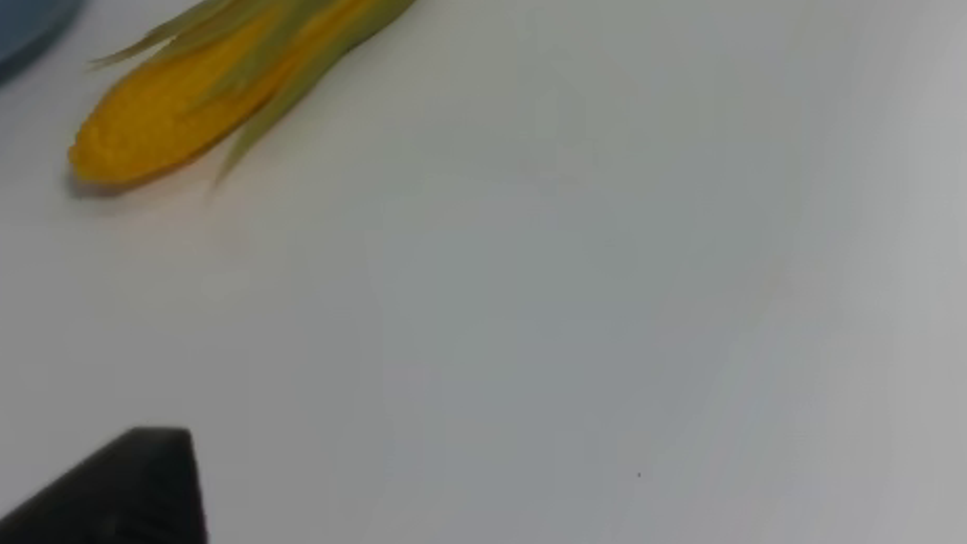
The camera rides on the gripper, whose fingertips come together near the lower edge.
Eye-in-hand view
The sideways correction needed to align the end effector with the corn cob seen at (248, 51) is 15.4 cm left.
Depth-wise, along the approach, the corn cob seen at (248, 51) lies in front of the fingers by 36.7 cm.
